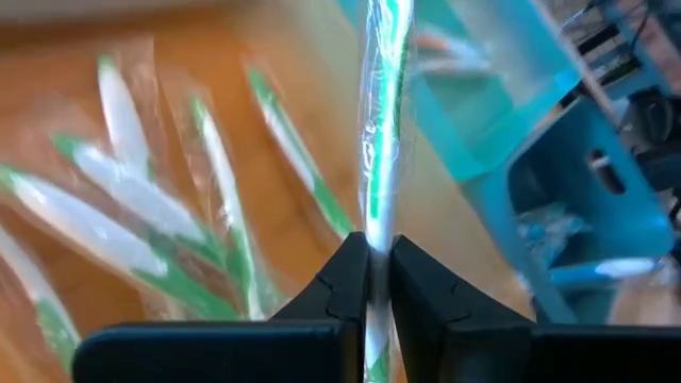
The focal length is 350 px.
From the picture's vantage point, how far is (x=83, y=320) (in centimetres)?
12.5

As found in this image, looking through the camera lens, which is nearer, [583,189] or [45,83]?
[45,83]

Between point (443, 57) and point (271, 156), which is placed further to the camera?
point (443, 57)

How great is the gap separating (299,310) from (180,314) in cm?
10.3

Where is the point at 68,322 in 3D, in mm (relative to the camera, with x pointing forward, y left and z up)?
(122, 98, -46)

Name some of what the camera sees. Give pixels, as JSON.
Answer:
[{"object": "green-handled toothbrush", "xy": [381, 128]}]

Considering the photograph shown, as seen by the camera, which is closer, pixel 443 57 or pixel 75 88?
pixel 75 88

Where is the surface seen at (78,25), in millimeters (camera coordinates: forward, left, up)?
(158, 123, 79)

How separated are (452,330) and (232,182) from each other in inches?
5.46

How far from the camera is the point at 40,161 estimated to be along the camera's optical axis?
129mm

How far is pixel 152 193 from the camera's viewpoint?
146mm

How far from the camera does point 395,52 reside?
87 millimetres

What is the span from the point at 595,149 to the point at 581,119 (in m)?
0.030

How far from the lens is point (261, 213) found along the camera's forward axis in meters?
0.173

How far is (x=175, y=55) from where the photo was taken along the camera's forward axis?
0.591 feet

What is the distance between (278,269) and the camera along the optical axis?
167 millimetres

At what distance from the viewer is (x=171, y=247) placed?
142 millimetres

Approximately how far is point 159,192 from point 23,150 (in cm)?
4.8
